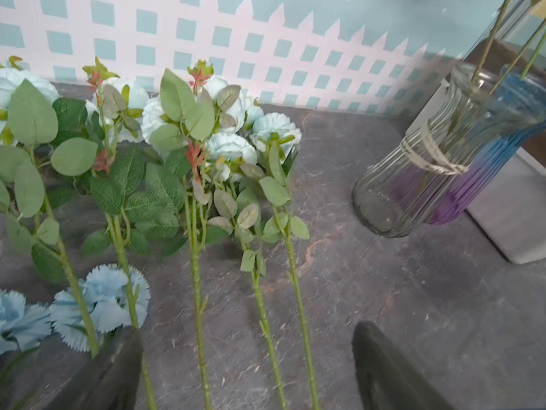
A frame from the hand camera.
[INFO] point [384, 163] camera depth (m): 0.413
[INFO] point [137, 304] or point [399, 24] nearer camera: point [137, 304]
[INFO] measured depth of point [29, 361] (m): 0.207
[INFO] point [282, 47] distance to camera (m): 0.505
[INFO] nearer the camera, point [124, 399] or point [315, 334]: point [124, 399]
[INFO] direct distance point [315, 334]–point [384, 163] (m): 0.238
